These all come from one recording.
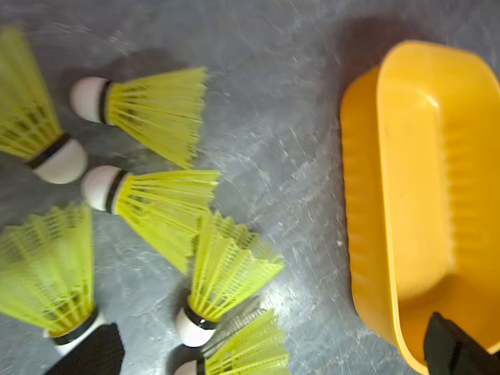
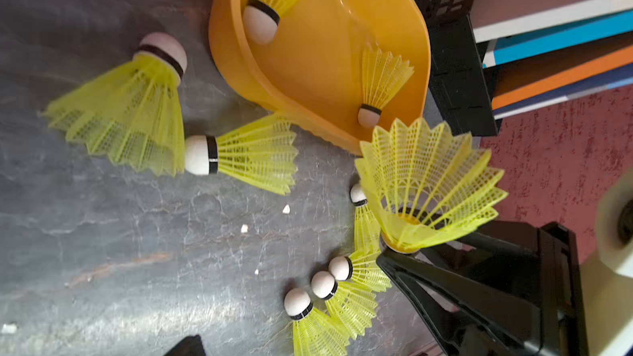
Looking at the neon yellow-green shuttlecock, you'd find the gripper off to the left in this shot.
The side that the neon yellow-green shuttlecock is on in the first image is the left.
